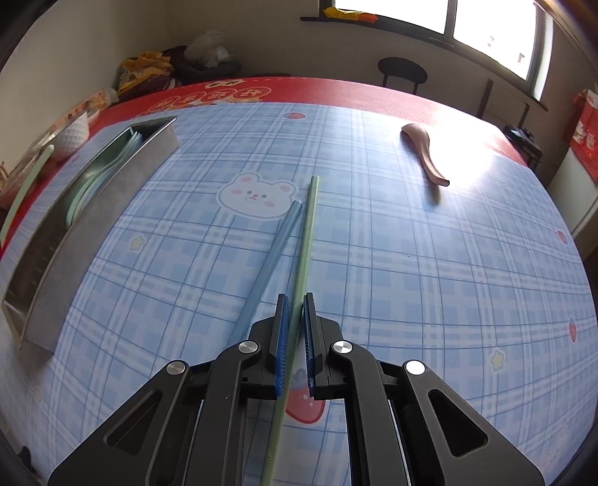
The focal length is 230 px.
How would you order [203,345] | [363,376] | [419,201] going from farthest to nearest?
[419,201]
[203,345]
[363,376]

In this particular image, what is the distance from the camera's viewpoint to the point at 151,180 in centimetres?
20.3

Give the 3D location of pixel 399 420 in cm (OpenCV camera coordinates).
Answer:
(3.4, 5.6, 5.4)

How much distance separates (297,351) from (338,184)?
0.138 meters

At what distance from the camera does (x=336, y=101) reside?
1.054ft

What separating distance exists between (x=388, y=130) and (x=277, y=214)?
21.1 cm

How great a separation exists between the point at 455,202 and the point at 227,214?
0.679 feet

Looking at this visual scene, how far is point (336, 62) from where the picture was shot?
33.52 inches

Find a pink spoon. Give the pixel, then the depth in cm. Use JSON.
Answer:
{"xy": [424, 157], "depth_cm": 21.3}

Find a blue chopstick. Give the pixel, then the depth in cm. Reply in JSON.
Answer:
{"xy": [273, 254], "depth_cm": 14.6}

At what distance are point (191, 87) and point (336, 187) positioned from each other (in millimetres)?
527

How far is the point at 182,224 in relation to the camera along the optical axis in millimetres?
166

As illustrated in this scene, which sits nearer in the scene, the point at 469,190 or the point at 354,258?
the point at 354,258

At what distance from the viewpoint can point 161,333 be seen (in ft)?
0.381

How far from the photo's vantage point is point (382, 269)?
14.2 centimetres

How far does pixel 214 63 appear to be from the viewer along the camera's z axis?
2.458 ft

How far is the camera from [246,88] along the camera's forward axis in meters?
0.377

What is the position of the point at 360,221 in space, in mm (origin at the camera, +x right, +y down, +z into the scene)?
(48, -19, 165)

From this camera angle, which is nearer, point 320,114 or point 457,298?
point 457,298
